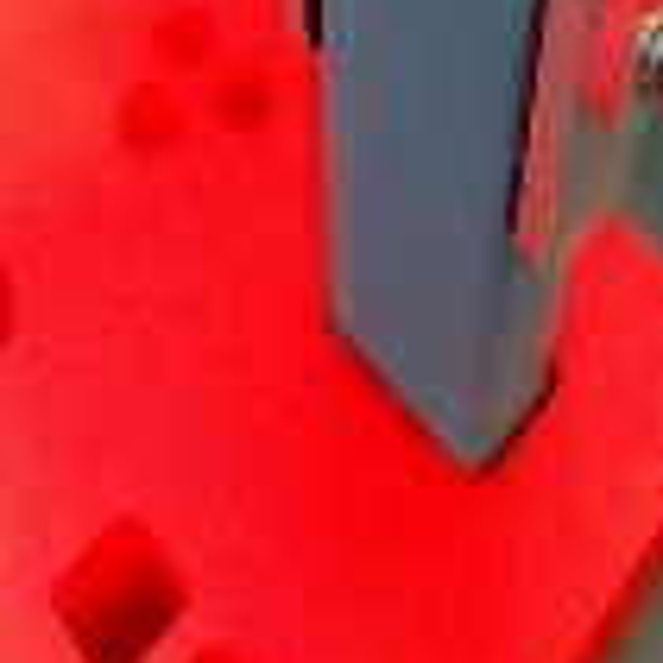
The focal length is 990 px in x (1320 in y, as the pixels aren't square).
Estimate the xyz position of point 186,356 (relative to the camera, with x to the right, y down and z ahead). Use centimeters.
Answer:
(-2.7, 0.3, 18.9)

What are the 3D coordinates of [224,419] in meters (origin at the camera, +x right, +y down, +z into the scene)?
(-0.019, 0.012, 0.183)

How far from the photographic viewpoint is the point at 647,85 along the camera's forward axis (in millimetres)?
107

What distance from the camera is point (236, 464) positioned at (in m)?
0.179

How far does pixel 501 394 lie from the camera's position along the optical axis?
16.5 centimetres

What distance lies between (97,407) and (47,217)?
37 mm

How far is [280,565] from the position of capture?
0.560 feet

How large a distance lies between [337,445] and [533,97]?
0.074m

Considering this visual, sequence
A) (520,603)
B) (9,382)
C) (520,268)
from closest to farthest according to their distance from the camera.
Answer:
(520,268) → (520,603) → (9,382)

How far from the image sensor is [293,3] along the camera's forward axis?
0.474ft

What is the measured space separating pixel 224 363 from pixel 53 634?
4.7cm

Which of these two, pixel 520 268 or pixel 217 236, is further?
pixel 217 236

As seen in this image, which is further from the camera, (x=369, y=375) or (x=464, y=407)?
(x=369, y=375)

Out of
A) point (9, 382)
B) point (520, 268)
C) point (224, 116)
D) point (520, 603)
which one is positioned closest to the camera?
point (520, 268)

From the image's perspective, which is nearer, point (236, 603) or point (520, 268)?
point (520, 268)

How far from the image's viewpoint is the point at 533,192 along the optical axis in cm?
12.7

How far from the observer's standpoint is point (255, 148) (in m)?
0.211

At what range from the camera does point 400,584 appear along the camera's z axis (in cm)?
16.9

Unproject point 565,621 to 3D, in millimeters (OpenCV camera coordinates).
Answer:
(39, 37, 165)

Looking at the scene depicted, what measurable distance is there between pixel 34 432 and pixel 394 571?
6.8 centimetres

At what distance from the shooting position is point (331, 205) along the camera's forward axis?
163 millimetres

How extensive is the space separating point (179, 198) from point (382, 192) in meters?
0.068

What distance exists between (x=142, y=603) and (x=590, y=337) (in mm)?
93
